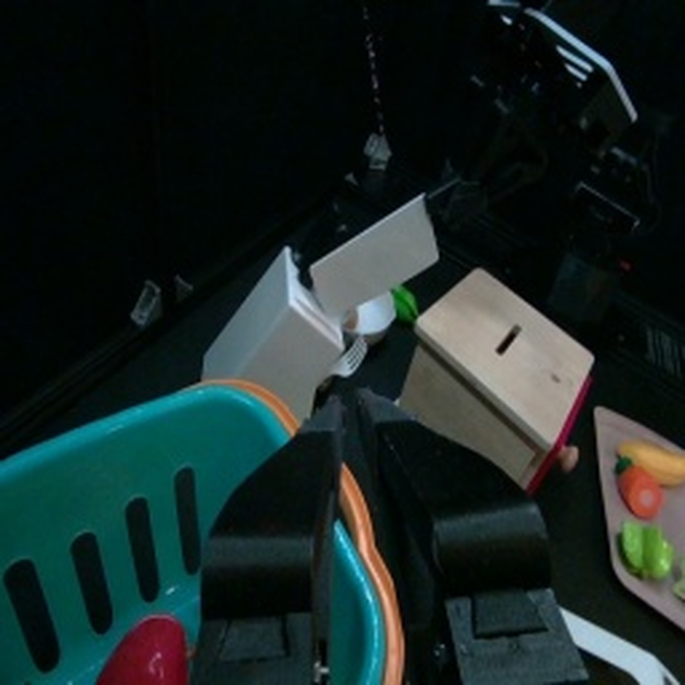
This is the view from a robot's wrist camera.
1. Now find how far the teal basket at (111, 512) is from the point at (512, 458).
Roughly 36.7 cm.
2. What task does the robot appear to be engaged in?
Possibly picking up or sorting objects on a table
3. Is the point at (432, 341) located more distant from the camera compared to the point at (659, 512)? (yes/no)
No.
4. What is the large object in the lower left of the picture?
A teal plastic basket
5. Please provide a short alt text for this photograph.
Robot gripper above a dark table with assorted household and toy items
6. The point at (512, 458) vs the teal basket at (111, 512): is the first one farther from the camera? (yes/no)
Yes.
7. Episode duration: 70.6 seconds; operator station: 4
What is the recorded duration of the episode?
The recorded duration of the episode is 70.6 seconds.
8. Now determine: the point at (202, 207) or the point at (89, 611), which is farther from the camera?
The point at (202, 207).
